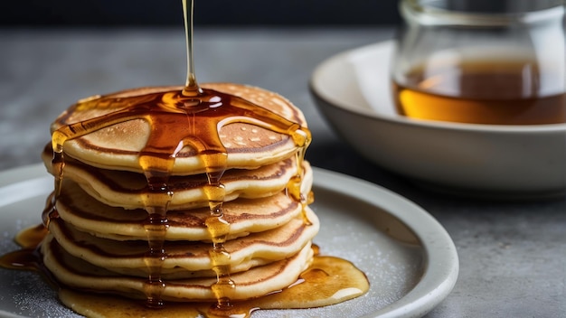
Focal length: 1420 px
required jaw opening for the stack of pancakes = 4.0 inches.
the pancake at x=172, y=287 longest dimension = 3.9 inches.
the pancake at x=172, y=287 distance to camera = 22.4 inches.
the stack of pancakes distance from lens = 22.5 inches.
